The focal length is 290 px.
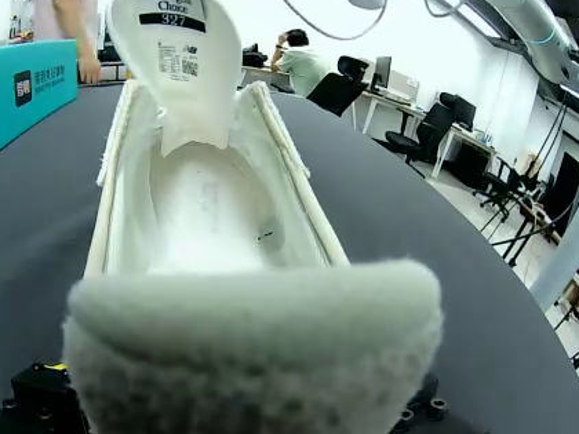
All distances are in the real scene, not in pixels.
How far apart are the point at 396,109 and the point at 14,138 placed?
11.099ft

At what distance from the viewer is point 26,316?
0.339 feet

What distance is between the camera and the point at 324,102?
2.089 metres

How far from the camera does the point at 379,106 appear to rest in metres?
3.260

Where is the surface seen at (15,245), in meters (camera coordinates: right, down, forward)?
(-0.193, 0.016, 0.139)

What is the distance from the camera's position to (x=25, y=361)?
0.275ft

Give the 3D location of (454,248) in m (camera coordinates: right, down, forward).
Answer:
(0.195, 0.031, 0.300)

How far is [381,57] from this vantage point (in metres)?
2.887

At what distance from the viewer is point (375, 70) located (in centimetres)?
301.3

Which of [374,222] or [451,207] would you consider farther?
[451,207]

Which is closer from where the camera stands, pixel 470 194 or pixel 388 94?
pixel 388 94

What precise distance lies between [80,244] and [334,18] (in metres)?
3.499

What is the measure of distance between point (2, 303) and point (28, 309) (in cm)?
2.2

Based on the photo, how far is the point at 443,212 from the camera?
15.05 inches

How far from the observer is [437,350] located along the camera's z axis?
6.57 inches

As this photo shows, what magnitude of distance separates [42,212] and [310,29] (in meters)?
3.329

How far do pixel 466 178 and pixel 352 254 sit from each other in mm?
4757

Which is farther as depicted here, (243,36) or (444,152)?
(444,152)

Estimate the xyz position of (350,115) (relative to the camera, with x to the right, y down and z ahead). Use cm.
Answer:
(73.4, -115.4, 314.2)

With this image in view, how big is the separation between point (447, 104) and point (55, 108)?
130.78 inches

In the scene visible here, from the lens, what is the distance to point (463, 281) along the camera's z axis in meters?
0.248

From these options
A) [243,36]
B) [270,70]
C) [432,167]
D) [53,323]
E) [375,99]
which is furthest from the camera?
[432,167]

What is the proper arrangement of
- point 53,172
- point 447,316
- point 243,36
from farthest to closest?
1. point 243,36
2. point 53,172
3. point 447,316
